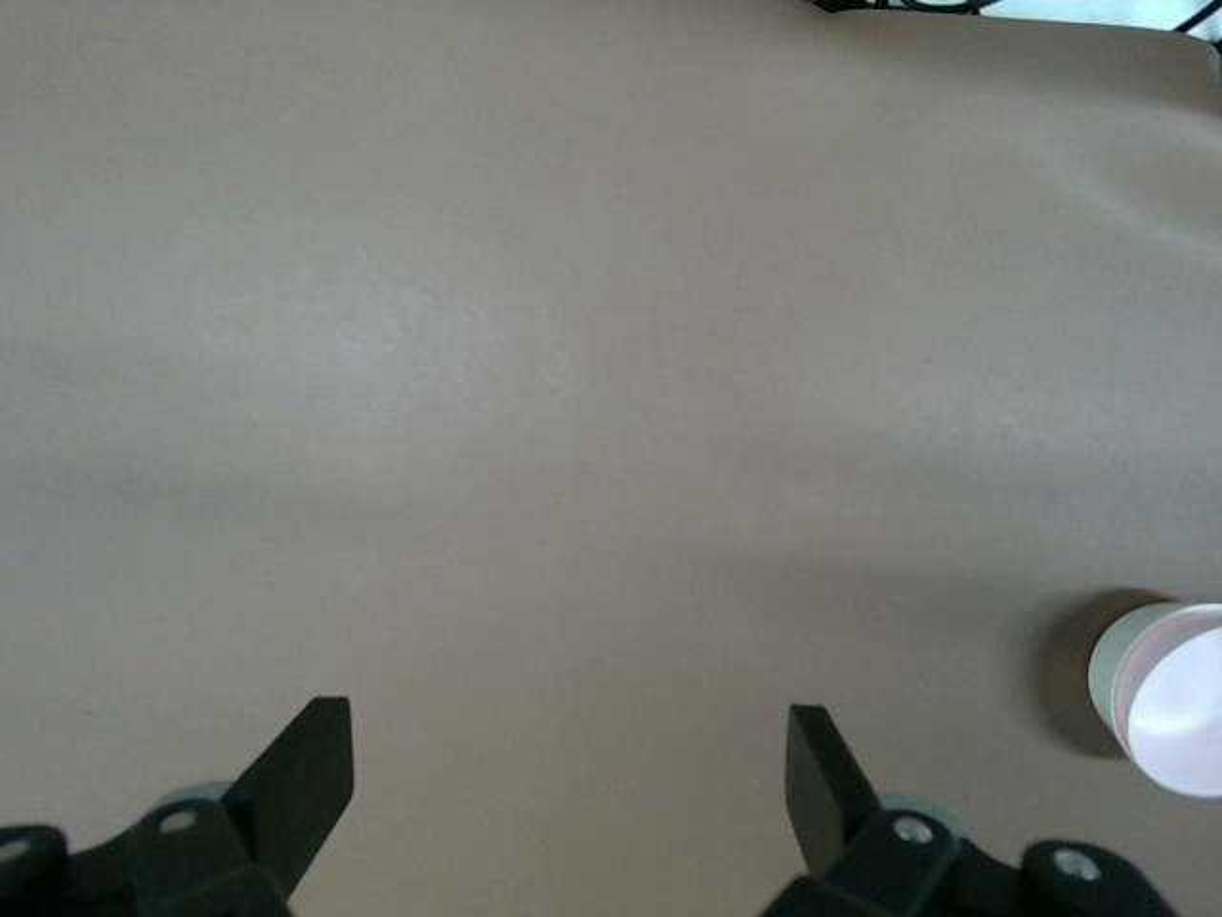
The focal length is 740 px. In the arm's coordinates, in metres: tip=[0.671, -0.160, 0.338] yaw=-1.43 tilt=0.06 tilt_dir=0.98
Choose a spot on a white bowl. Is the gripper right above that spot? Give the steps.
White bowl: at (1106, 671)
Going straight down, the gripper lands at: (623, 533)
Gap right in the image ≈ 0.306 m
Gap up in the image ≈ -0.090 m
Image right, in the arm's axes = (cos(yaw), sin(yaw)) = (cos(-1.43), sin(-1.43)) = (0.140, -0.990)
Image up, in the arm's axes = (-sin(yaw), cos(yaw)) = (0.990, 0.140)
Move = gap right · image right + gap up · image up = 0.306 · (0.140, -0.990) + (-0.090) · (0.990, 0.140) = (-0.046, -0.316) m
Goal = tip + move = (0.671, -0.160) + (-0.046, -0.316) = (0.625, -0.476) m
Distance to move = √((-0.046)² + (-0.316)²) = 0.319 m
Lined up (within 0.02 m)? 0.319 ≥ 0.02, so no
